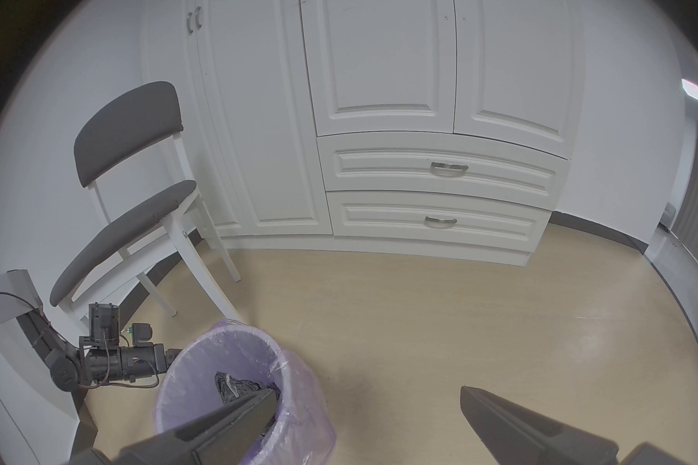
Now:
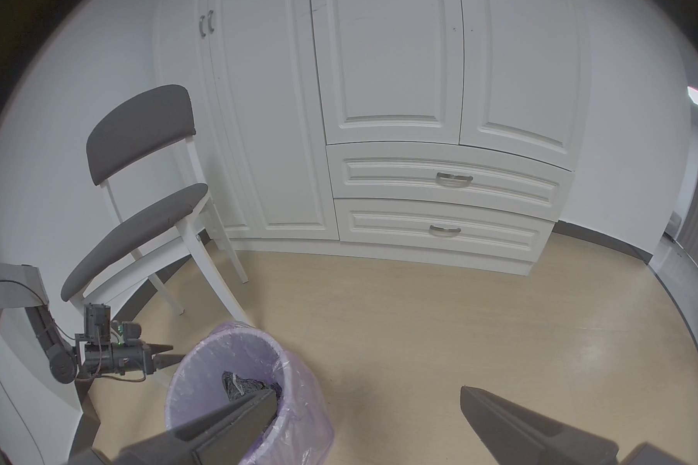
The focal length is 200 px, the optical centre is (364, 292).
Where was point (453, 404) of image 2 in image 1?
[454, 400]
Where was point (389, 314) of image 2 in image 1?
[386, 308]
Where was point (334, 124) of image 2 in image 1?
[324, 115]
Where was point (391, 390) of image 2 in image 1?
[391, 386]
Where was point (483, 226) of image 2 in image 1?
[479, 217]
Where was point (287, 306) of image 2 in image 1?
[281, 303]
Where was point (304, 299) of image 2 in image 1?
[298, 295]
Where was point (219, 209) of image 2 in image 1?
[209, 207]
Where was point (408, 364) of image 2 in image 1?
[407, 358]
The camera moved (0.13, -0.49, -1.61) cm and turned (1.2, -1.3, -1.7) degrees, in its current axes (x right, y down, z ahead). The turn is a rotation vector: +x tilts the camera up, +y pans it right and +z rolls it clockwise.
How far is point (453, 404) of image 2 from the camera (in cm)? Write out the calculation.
Match in image 1: (454, 400)
Lens distortion: too large to triangulate
Depth ≈ 40.8 cm
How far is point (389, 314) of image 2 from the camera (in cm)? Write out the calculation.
Match in image 1: (386, 308)
Lens distortion: small
Without the rotation = (386, 308) rotated by (-1.2, 1.3, 1.7) degrees = (390, 313)
Parallax in x = 390 − 389 = 1 px, too small to triangulate
Depth ≈ 61.6 cm
